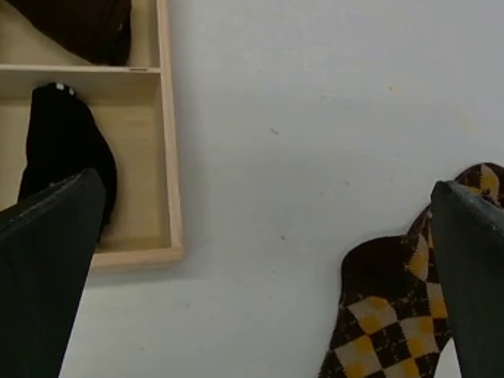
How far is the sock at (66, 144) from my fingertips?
about 213 millimetres
